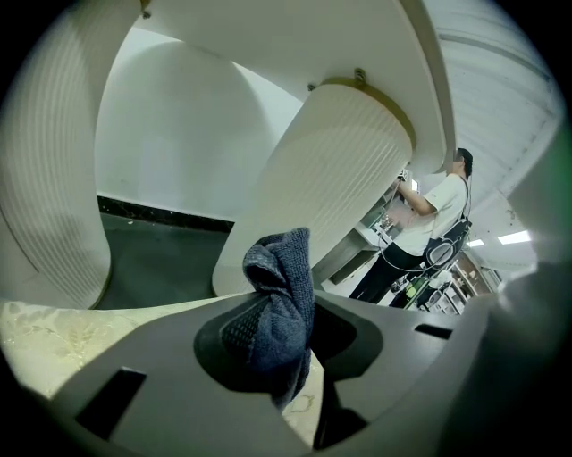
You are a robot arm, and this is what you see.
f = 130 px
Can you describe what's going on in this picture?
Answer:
A gripper in the foreground holds a bunched-up dark blue fabric item above a pale patterned surface. Behind it are white furniture-like shapes with ribbed, rounded supports. Off to the right, a person in a light T-shirt and dark trousers stands with equipment strapped on.
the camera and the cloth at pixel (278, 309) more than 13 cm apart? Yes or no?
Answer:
no
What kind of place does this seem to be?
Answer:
An indoor workspace
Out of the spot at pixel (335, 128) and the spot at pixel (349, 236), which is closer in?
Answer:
The spot at pixel (335, 128) is closer to the camera.
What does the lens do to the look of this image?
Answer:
It gives a strongly curved fisheye view with dark corners.
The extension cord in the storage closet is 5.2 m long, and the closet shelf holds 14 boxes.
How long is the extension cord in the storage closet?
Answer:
The extension cord is 5.2 m long.
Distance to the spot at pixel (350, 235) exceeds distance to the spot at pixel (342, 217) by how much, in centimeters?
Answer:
The spot at pixel (350, 235) is farther by 62.1 cm.
